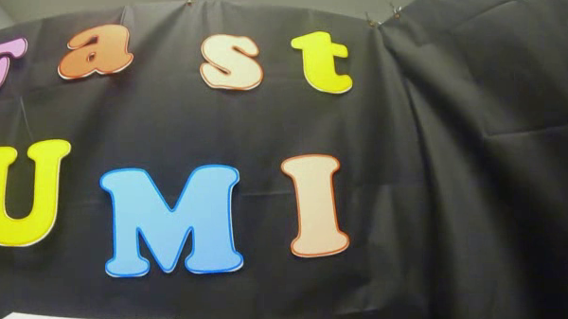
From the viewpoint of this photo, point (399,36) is nine hundred seventy-nine millimetres away.
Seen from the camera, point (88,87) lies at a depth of six hundred sixty-four millimetres.
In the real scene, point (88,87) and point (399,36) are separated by one thousand thirty-one millimetres, point to point.
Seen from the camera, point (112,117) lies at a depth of six hundred seventy millimetres.
